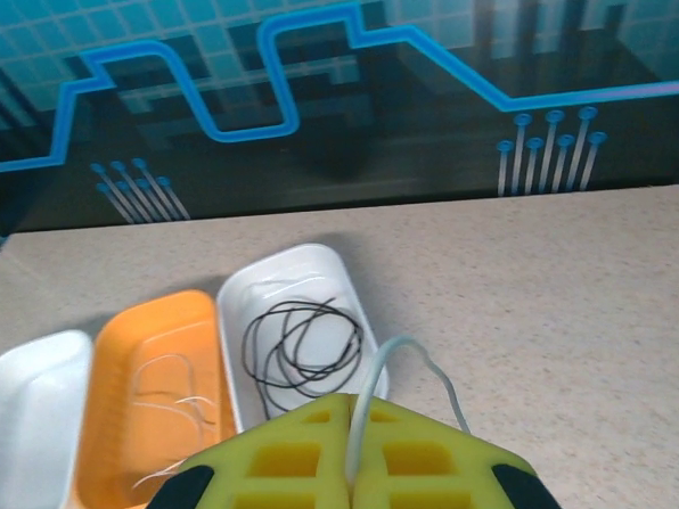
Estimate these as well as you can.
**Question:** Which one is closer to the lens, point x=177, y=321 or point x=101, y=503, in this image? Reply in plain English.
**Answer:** Going with point x=101, y=503.

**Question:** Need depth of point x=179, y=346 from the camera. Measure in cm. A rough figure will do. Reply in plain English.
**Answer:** The depth is 59 cm.

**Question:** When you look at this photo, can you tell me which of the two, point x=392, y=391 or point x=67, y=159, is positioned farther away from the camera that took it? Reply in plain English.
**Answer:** That would be point x=67, y=159.

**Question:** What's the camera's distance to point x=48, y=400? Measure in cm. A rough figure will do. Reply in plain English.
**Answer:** It's roughly 59 cm from the lens.

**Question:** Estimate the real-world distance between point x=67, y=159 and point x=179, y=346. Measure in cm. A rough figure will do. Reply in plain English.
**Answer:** About 34 cm apart.

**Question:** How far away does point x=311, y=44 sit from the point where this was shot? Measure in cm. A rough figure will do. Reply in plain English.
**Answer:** Point x=311, y=44 sits about 49 cm away.

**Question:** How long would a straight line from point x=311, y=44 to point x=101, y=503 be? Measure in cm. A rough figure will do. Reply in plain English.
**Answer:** 53 cm or so.

